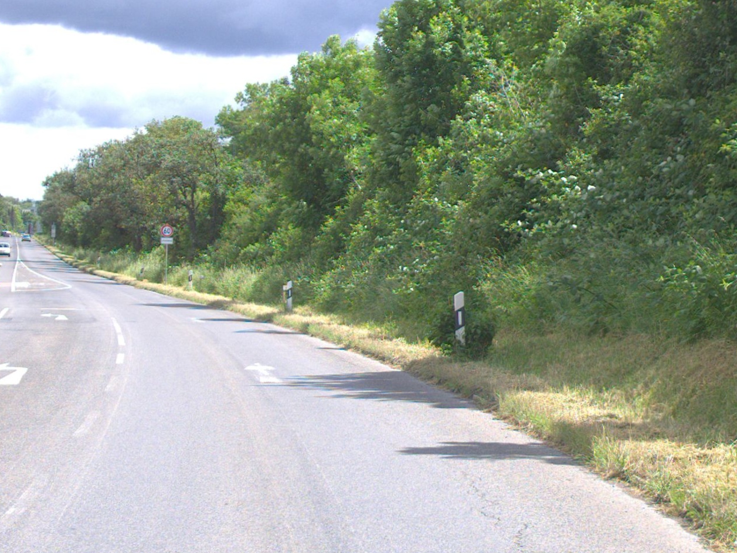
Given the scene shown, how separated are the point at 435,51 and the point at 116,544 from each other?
41.5 meters

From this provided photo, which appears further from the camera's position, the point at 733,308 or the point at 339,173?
the point at 339,173

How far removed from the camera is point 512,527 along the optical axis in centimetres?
1124

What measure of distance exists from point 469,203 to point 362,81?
22.2 meters

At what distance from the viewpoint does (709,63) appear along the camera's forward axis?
24867 mm

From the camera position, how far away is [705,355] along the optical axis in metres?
19.1

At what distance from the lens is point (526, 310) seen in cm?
2945

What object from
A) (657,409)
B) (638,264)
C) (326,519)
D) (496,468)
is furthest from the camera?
(638,264)

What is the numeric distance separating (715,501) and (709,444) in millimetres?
2823

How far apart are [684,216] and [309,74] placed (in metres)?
44.6

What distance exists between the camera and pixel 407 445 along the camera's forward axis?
15.9m

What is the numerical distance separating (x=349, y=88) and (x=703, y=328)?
45640mm

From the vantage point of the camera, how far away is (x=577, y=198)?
27.8 m

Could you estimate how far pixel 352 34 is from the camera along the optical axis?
68.3 meters

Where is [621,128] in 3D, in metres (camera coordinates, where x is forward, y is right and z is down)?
(31.57, 3.97, -2.32)

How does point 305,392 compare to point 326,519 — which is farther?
point 305,392

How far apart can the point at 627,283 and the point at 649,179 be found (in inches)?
144

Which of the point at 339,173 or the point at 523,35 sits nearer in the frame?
the point at 523,35

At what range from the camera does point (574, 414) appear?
16.8 meters

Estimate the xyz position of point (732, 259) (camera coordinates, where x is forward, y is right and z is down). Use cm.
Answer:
(1803, 326, -15)

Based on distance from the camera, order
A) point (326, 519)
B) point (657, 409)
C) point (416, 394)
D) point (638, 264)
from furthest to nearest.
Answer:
point (638, 264) → point (416, 394) → point (657, 409) → point (326, 519)

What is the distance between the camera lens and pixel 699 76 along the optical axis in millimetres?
25508

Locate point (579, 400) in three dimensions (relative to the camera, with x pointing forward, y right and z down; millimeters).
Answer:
(18054, 1897, 1112)
